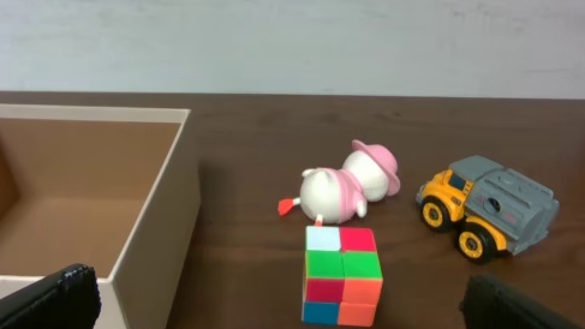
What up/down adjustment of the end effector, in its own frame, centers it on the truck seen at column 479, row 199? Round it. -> For the arm to point straight at the truck seen at column 479, row 199, its up/down shift in the tool frame is 0.09 m down.
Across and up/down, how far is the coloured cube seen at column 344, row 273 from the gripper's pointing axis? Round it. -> The alignment correction needed for the coloured cube seen at column 344, row 273 in the gripper's frame is 0.04 m right and 0.10 m down.
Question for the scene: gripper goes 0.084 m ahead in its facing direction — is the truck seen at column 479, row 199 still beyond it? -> yep
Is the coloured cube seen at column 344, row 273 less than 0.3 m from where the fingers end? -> yep
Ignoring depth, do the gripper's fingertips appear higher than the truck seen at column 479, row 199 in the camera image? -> Nope.
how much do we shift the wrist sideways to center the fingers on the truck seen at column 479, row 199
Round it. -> 0.16 m right to line up with the truck seen at column 479, row 199.
